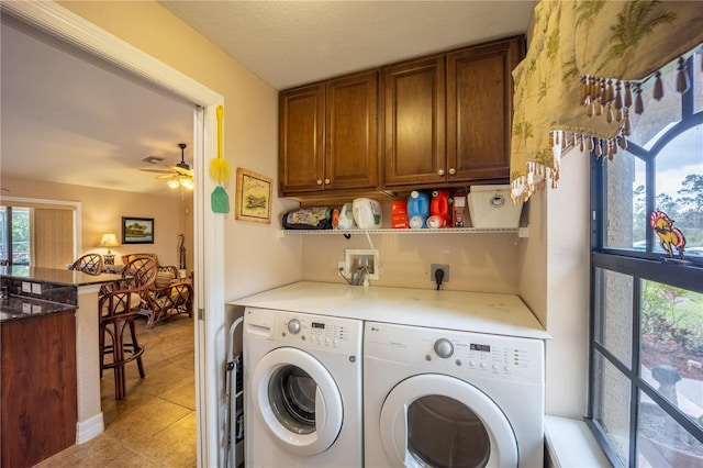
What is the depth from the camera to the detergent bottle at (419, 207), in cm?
163.5
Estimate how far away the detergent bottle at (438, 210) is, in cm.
161.0
